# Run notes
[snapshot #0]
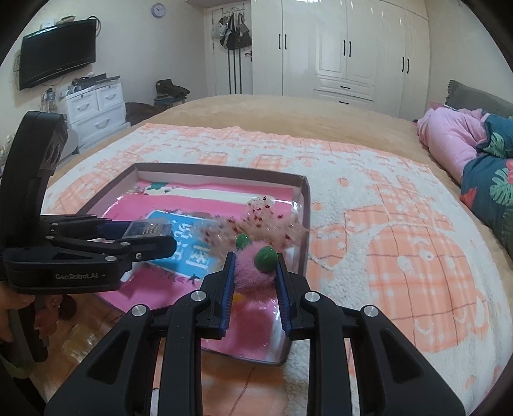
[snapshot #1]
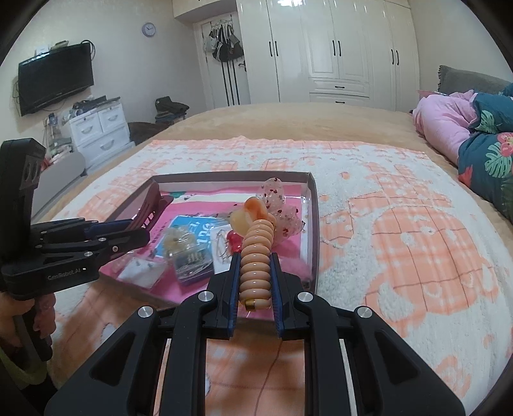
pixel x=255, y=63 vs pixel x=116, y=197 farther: Pixel x=255, y=63.
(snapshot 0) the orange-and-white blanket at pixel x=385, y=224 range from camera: 8.9 inches.
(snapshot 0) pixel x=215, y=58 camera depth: 98.0 inches.
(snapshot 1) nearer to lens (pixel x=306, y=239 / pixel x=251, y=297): Pixel x=251, y=297.
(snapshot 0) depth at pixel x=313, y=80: 77.8 inches.
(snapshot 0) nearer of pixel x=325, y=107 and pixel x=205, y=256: Pixel x=205, y=256.
